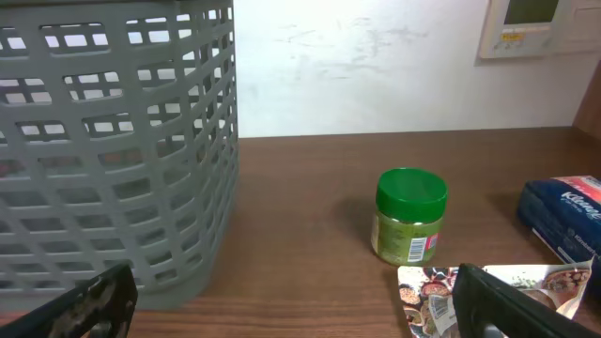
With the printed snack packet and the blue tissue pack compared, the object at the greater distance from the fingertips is the blue tissue pack.
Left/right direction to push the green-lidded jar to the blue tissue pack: right.
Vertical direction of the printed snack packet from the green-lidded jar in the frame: down
